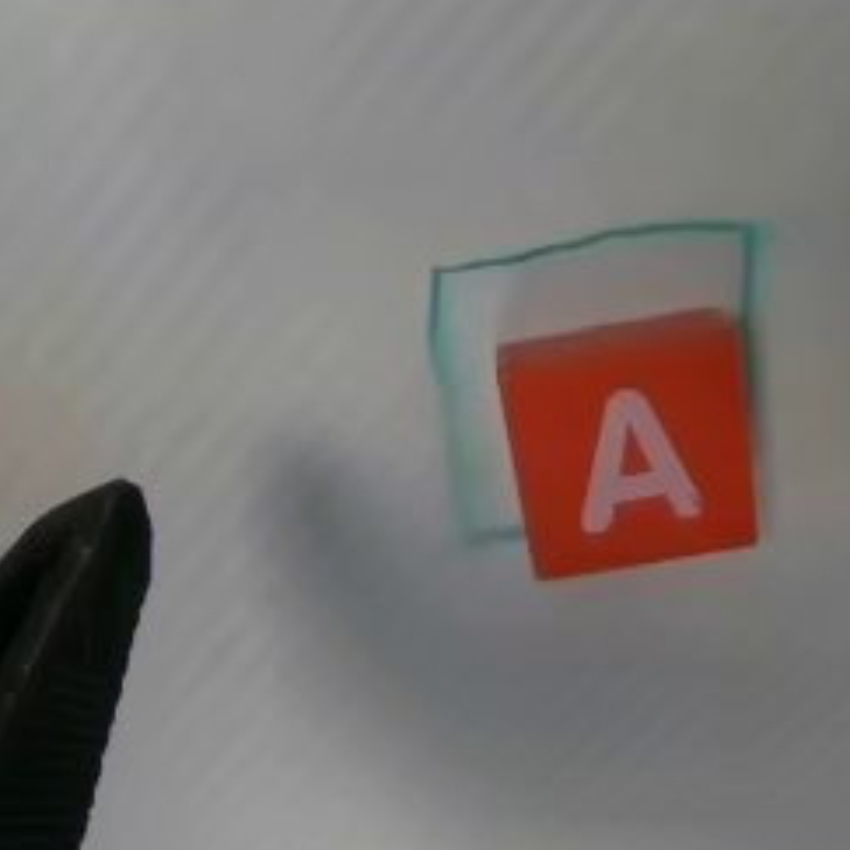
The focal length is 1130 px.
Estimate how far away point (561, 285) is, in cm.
14.7
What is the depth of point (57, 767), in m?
0.097
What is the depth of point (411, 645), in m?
0.167
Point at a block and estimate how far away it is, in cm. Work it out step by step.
Pixel: (627, 445)
Edges: (515, 463), (746, 423)
Span in pixels = sqrt((746 - 515)**2 + (463 - 423)**2) = 234 px
Real span ~ 2.9 cm
Depth = focal length * real span / span in pixels = 1130 * 2.9 / 234 = 14.0 cm
